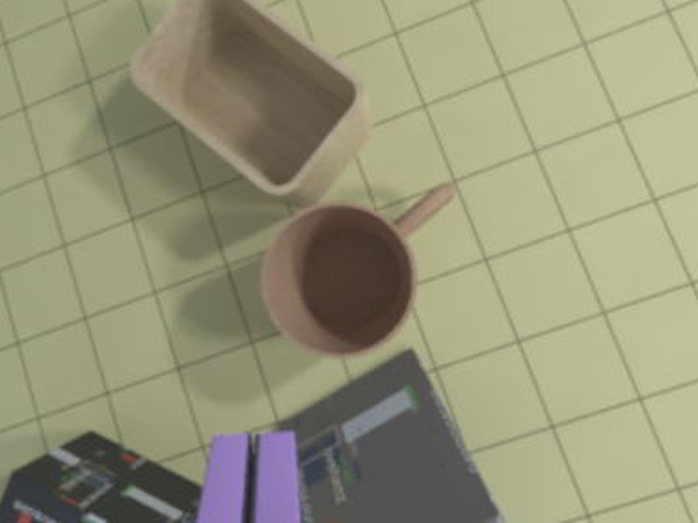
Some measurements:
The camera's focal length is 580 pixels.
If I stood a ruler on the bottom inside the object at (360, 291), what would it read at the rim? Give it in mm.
80 millimeters
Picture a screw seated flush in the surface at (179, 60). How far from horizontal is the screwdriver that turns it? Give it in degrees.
0 deg
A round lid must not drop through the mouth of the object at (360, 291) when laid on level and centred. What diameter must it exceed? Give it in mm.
77 millimeters
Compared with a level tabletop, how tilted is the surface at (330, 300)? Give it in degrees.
0 deg
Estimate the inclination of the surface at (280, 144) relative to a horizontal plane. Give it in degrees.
0 deg
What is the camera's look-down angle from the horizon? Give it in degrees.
85 deg
